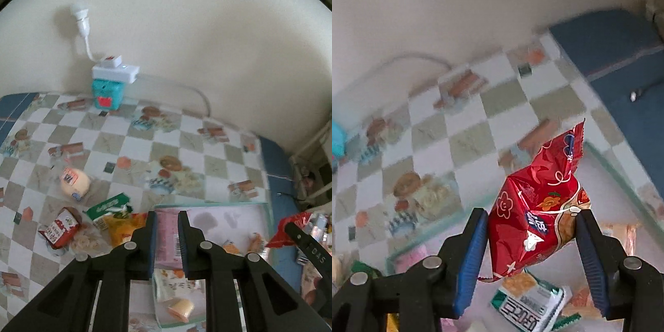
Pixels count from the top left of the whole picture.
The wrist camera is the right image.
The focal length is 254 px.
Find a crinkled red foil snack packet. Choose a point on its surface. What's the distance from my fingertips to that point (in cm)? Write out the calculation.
Where the fingertips would meet: pixel (530, 217), depth ≈ 12.9 cm
Crinkled red foil snack packet: pixel (541, 188), depth ≈ 11.0 cm
Forward = object depth - fingertip depth = 11.0 - 12.9 = -1.9 cm
Right of the fingertips ≈ 0.4 cm
Down from the fingertips ≈ -1.9 cm
Total distance = √(forward² + right² + down²) = √((-1.9)² + 0.4² + (-1.9)²) = 2.7 cm
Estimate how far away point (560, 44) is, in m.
0.421
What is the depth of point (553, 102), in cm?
35.6
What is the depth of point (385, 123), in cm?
43.0
